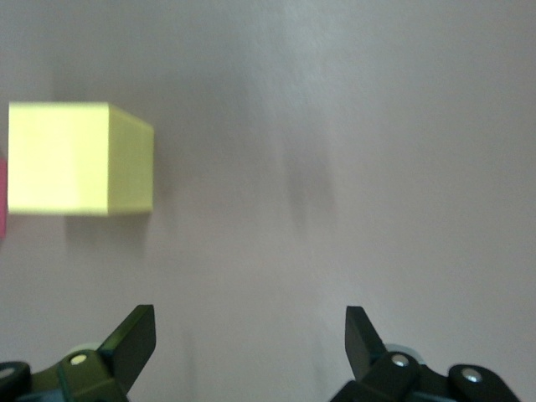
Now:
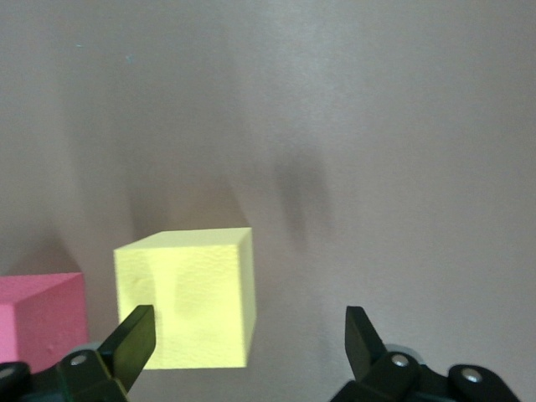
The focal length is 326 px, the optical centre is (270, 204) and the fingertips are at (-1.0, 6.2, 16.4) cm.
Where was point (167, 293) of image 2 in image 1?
[49, 147]
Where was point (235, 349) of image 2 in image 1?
[101, 197]
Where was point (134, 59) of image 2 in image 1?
out of view
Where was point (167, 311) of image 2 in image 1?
[49, 162]
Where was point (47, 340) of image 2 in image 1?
out of view
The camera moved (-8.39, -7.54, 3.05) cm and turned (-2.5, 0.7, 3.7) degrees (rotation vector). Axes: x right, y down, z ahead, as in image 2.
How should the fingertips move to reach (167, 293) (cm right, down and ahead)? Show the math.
Same point in image 1: (49, 147)
Lens distortion: small
Without the rotation = (49, 147) rotated by (2.5, -0.7, -3.7) degrees = (38, 146)
Shift in y = 146 - 293 = -147 px
Pixels from centre = 146 - 204 = -58 px
Depth = (focal length * move down - pixels from centre * move ahead) / shift = (326 * (-7.54) - (-58) * 3.05) / (-147) = (-2458.04 - (-176.9)) / (-147) = -2281.14 / (-147) = 15.5 cm
Right of the camera = (x - centre x) * depth / focal length = (167 - 270) * 15.5 / 326 = -4.9 cm
Down from the camera = (y - centre y) * depth / focal length = (293 - 204) * 15.5 / 326 = 4.2 cm
From the fingertips = (right, down, depth) - fingertips = (-4.9, 4.2, 15.5) - (-1.0, 6.2, 16.4) = (-3.9, -2.0, -0.9) cm
Between the fingers? no
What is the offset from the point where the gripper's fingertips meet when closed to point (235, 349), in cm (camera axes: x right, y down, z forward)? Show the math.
Same point in image 1: (101, 197)
Lens distortion: small
Without the rotation = (101, 197) rotated by (2.5, -0.7, -3.7) degrees = (95, 194)
Shift in y = 194 - 349 = -155 px
Pixels from centre = 194 - 204 = -10 px
Depth = (focal length * move down - pixels from centre * move ahead) / shift = (326 * (-7.54) - (-10) * 3.05) / (-155) = (-2458.04 - (-30.5)) / (-155) = -2427.54 / (-155) = 15.7 cm
Right of the camera = (x - centre x) * depth / focal length = (235 - 270) * 15.7 / 326 = -1.7 cm
Down from the camera = (y - centre y) * depth / focal length = (349 - 204) * 15.7 / 326 = 7.0 cm
From the fingertips = (right, down, depth) - fingertips = (-1.7, 7.0, 15.7) - (-1.0, 6.2, 16.4) = (-0.7, 0.8, -0.7) cm
Between the fingers? yes
